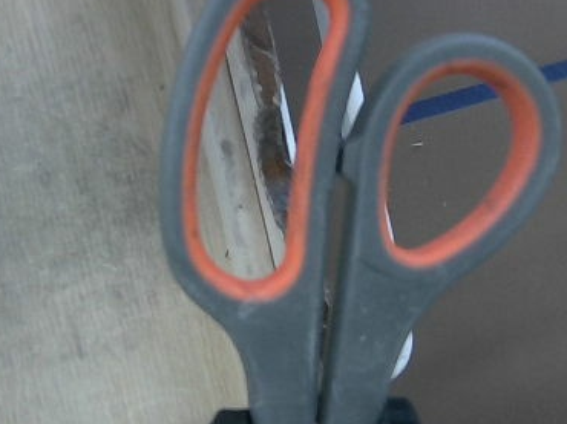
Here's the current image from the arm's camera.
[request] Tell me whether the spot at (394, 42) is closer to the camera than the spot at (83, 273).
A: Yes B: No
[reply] B: No
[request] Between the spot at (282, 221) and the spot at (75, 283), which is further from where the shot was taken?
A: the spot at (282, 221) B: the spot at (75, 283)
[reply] B: the spot at (75, 283)
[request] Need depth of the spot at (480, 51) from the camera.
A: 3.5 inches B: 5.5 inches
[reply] B: 5.5 inches
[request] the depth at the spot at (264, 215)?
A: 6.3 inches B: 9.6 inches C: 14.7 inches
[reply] B: 9.6 inches
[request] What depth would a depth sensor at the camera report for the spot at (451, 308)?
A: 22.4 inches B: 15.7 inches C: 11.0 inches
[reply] B: 15.7 inches
